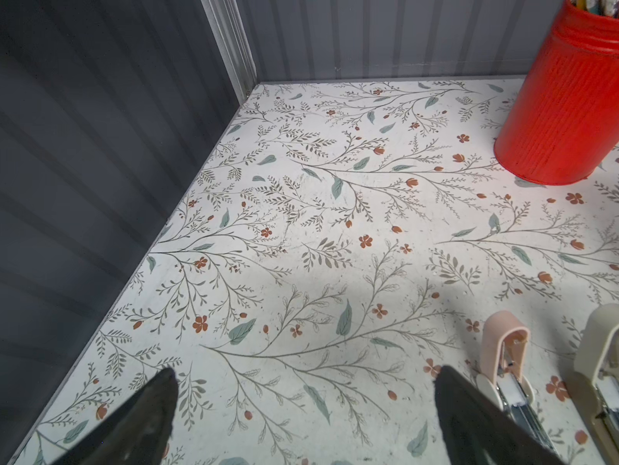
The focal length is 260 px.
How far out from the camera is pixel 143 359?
27.7 centimetres

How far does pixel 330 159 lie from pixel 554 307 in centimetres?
29.9

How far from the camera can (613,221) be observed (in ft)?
0.908

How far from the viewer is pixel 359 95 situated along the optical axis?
476 mm

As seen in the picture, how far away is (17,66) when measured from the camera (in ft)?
0.835

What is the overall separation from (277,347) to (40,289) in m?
0.280

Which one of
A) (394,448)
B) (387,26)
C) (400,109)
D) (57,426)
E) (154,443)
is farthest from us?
(387,26)

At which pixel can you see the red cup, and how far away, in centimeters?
(584,101), 24.3 centimeters

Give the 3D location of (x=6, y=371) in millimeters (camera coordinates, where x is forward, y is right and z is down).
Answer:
(272, -323, 139)

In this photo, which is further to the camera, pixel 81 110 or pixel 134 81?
pixel 134 81

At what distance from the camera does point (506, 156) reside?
0.328 m

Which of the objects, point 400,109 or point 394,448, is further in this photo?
point 400,109

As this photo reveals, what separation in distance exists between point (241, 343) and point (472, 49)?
1.860ft

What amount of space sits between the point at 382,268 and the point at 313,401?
14.1 centimetres

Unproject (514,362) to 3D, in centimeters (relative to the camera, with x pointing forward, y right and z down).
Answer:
(19.5, 15.2, 9.0)

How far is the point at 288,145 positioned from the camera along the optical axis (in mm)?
433

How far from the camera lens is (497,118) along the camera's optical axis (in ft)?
1.267

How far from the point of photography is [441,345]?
241 mm
